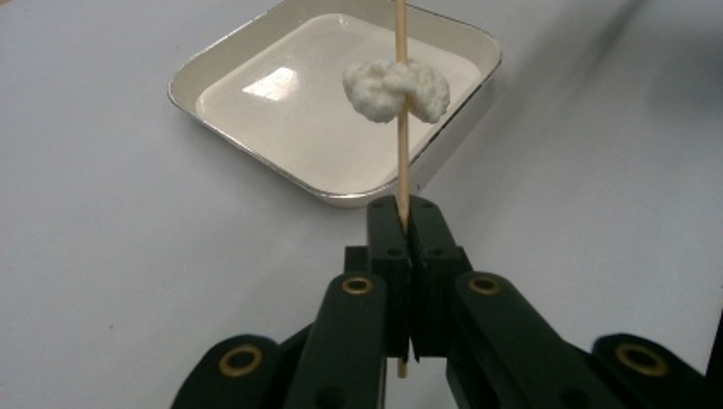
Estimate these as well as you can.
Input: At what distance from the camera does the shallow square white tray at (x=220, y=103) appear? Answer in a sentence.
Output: Relative to the camera, the shallow square white tray at (x=220, y=103) sits at a depth of 21.8cm.
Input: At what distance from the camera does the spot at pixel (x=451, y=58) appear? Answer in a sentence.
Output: Relative to the camera, the spot at pixel (x=451, y=58) sits at a depth of 23.1cm.
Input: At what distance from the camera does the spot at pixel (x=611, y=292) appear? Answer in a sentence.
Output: Relative to the camera, the spot at pixel (x=611, y=292) sits at a depth of 14.6cm.
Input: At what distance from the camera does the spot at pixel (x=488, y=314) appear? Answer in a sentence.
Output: Relative to the camera, the spot at pixel (x=488, y=314) sits at a depth of 6.2cm.
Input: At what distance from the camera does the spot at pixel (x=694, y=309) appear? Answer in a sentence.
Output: Relative to the camera, the spot at pixel (x=694, y=309) sits at a depth of 14.0cm.
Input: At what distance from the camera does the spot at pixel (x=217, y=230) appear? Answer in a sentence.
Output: Relative to the camera, the spot at pixel (x=217, y=230) sits at a depth of 17.0cm.
